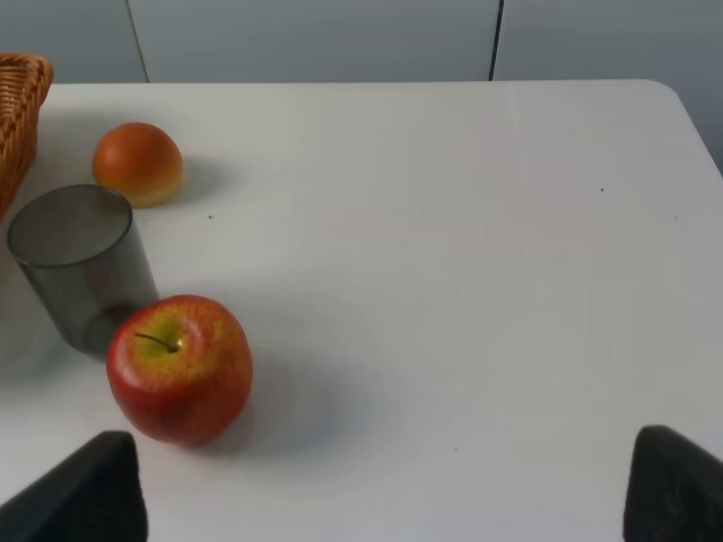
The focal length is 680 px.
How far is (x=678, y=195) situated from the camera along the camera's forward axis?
1.781 ft

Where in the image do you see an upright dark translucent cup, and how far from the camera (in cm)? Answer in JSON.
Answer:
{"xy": [81, 263], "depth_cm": 37.2}

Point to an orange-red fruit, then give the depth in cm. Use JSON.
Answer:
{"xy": [137, 163], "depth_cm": 51.6}

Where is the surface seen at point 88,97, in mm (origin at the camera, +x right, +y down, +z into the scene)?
(-254, -167, 645)

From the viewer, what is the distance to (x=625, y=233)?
516 millimetres

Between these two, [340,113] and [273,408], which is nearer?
[273,408]

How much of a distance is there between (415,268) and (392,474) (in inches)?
6.37

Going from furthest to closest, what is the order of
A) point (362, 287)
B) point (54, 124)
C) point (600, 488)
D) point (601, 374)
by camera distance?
point (54, 124)
point (362, 287)
point (601, 374)
point (600, 488)

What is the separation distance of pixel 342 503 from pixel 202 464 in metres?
0.084

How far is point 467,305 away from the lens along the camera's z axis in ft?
1.542

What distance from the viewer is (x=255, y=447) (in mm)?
398

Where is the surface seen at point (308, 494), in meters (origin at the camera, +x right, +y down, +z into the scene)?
(-0.028, 0.121, 0.379)

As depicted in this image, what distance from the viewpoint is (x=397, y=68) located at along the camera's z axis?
2.562 ft

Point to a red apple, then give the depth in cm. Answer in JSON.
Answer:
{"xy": [180, 369], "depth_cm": 35.9}

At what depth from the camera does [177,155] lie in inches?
21.43

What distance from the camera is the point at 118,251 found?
0.385 meters

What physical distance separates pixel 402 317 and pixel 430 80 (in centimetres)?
42.0

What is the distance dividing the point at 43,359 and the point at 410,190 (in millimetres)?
295

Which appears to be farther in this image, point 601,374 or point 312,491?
point 601,374

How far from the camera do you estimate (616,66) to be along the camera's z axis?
2.518 feet
